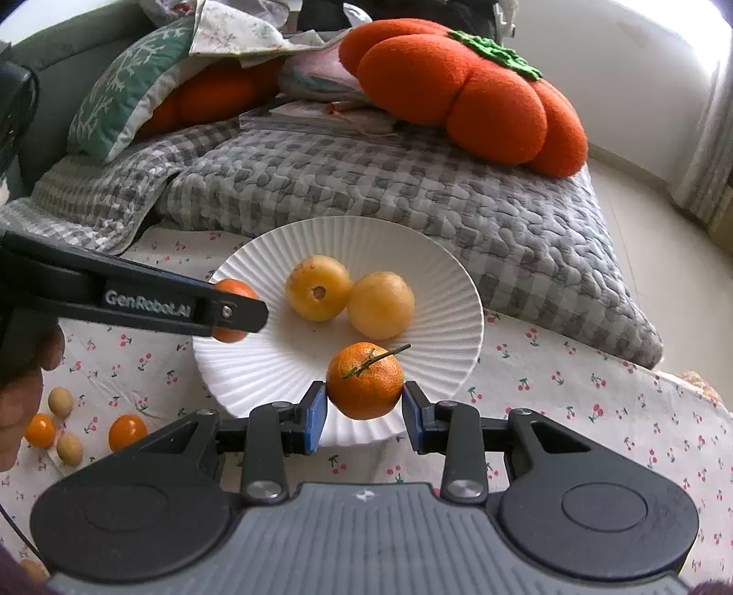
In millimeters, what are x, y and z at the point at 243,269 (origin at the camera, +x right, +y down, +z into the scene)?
(-101, -35, 274)

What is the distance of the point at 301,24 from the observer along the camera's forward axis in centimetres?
73.1

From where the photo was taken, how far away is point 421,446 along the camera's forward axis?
96mm

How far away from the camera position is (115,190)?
0.35 m

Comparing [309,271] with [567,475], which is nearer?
[567,475]

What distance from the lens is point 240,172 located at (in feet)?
1.11

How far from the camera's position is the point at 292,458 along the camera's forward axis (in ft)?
0.69

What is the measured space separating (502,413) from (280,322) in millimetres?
187

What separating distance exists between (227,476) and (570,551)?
0.21 m

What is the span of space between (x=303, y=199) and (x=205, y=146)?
0.870ft

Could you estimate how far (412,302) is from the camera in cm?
24.3

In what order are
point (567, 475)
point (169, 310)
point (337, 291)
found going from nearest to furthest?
point (567, 475) → point (169, 310) → point (337, 291)

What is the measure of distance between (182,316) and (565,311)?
29.1 cm

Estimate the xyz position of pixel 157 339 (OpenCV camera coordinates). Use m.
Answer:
(-0.188, 0.026, 0.269)

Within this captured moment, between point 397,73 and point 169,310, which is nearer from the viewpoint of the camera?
point 169,310

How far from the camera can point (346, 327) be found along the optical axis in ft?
0.89

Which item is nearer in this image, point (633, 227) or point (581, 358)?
point (581, 358)

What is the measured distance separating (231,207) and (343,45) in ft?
0.90

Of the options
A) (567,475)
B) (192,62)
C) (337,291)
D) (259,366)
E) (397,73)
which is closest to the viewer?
(567,475)

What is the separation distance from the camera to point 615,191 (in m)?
1.38

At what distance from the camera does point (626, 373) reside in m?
0.24

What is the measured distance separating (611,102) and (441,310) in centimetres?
215.9

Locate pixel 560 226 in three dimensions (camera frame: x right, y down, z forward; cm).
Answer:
(19.0, -8.2, 28.2)
